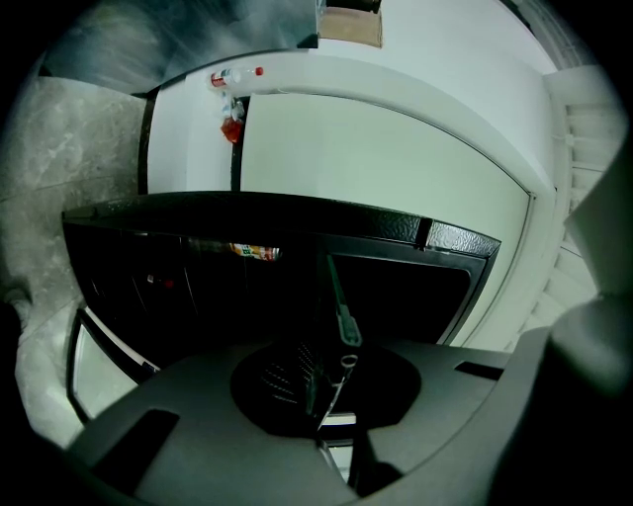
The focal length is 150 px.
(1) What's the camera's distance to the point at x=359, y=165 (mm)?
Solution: 531 mm
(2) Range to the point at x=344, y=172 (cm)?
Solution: 54.4 cm
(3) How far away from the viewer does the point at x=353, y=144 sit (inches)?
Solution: 19.7 in
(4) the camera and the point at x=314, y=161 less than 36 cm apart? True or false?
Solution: false
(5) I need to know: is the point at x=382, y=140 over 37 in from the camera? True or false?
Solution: false
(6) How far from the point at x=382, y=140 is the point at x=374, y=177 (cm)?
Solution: 15.8 cm
